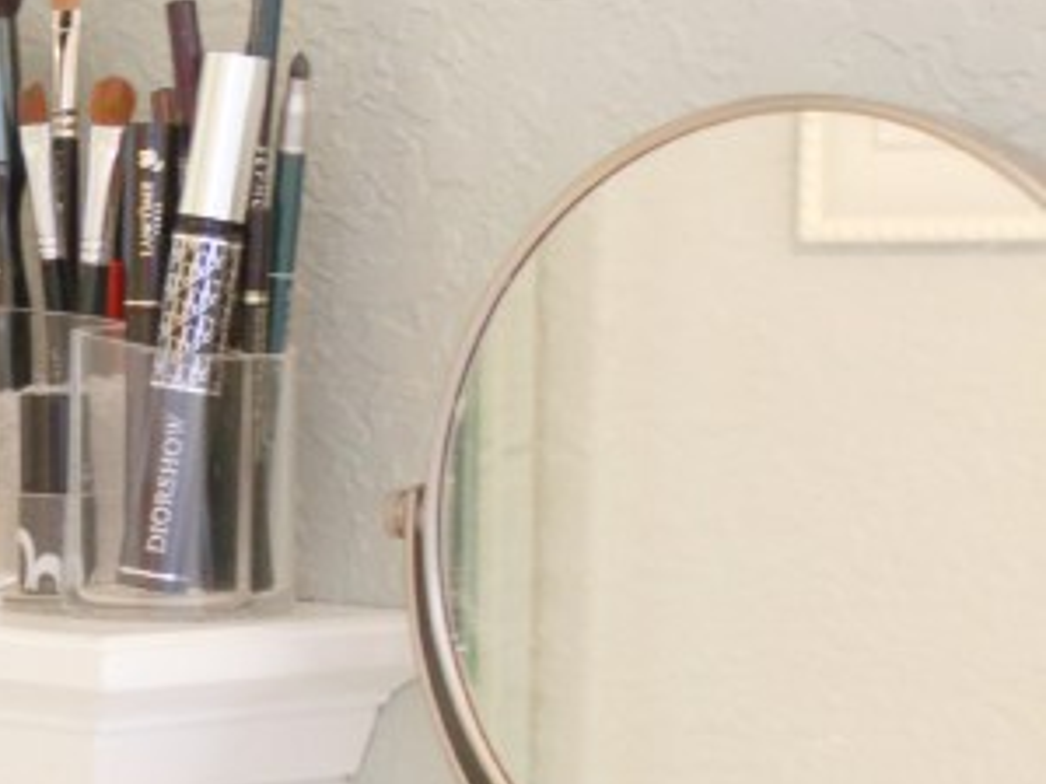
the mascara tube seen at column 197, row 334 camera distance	1.38 metres.
